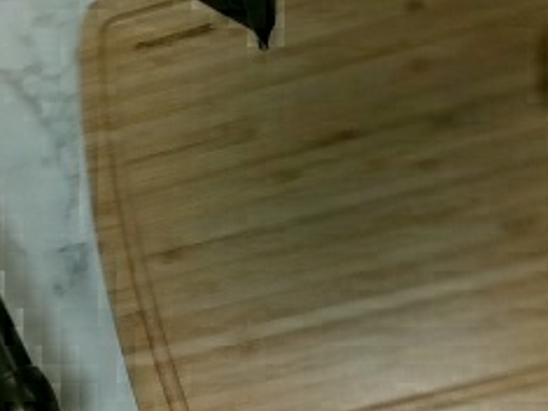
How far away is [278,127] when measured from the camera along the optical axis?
41.0 centimetres

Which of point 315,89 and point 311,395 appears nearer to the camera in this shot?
point 311,395

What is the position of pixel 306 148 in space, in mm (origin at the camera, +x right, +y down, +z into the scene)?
(18, -32, 405)

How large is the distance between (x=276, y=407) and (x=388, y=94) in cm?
18.2

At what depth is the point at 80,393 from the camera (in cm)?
40.4

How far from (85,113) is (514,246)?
25.4 centimetres

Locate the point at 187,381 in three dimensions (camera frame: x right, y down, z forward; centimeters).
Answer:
(-4.5, 9.2, 38.3)

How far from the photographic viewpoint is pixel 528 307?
1.216 ft

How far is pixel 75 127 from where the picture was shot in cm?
44.1

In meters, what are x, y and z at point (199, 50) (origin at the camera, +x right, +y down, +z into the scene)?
(-0.044, -0.092, 0.426)

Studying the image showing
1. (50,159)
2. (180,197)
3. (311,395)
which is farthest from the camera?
(50,159)

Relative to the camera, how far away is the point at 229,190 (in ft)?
1.33

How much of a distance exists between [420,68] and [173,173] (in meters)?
0.15

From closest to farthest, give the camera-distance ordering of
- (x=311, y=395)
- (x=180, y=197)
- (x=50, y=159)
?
(x=311, y=395)
(x=180, y=197)
(x=50, y=159)

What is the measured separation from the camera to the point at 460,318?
0.37m

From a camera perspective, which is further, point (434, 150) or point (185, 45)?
point (185, 45)

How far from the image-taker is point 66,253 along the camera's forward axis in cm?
42.5

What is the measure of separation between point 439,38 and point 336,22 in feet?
0.20

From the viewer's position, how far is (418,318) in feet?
1.23

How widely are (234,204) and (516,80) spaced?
17.3cm

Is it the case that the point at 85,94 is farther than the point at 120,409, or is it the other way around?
the point at 85,94

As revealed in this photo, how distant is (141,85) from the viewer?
0.42 m

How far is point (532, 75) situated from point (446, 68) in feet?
0.16
